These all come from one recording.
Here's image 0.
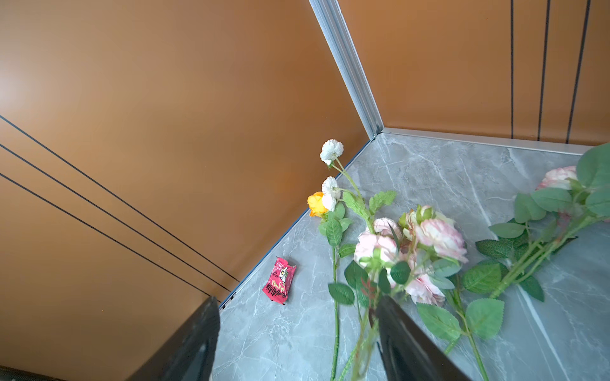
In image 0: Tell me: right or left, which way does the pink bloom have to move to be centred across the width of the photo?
left
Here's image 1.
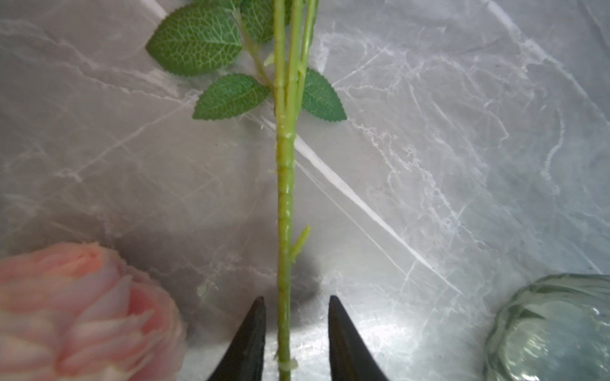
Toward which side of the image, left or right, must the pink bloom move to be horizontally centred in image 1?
right
